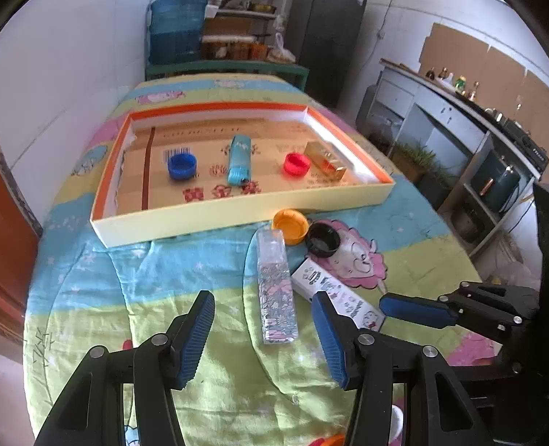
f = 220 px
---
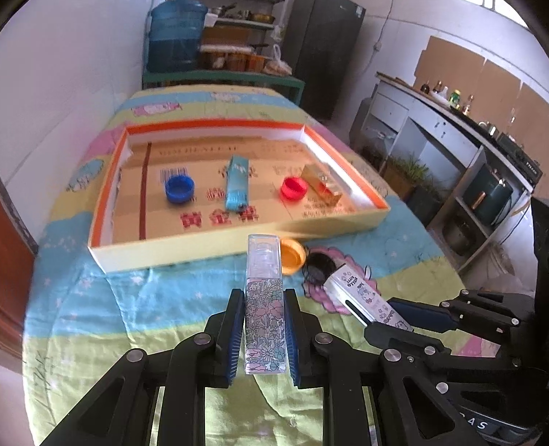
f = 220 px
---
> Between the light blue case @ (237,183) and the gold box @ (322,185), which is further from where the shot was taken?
The gold box
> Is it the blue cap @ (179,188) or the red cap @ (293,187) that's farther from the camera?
The red cap
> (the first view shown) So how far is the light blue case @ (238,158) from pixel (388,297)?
Approx. 19.3 cm
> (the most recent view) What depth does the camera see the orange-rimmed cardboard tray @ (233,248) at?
Approx. 18.0 cm
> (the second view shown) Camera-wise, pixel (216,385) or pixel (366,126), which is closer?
Pixel (216,385)
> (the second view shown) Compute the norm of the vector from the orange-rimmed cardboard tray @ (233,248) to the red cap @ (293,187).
Approx. 12.2 cm
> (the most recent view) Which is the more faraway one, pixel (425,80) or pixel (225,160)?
Pixel (425,80)
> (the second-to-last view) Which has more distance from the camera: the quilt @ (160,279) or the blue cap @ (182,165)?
The blue cap
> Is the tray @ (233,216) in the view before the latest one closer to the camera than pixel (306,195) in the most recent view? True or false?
True
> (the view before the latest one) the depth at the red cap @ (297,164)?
Approx. 26.4 cm
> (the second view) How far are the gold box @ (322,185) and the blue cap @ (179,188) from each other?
Approx. 16.5 cm
